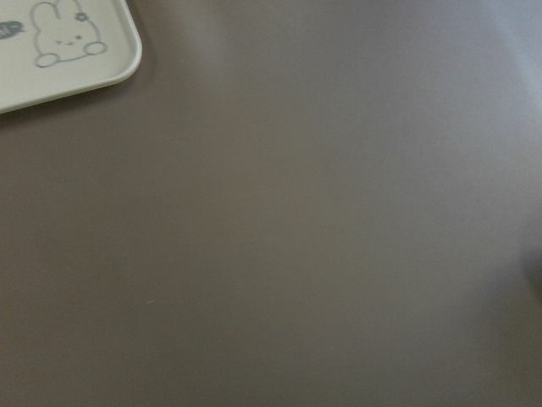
Can you tell how far the surface at column 192, row 327 is from the camera in mm? Leave out the unit.
306
I want to know how far the surface at column 72, row 390 is from the camera. Use mm. Leave out the unit.
285
The surface at column 157, row 57 nearer to the lens than the surface at column 483, row 26? (yes/no)
Yes.
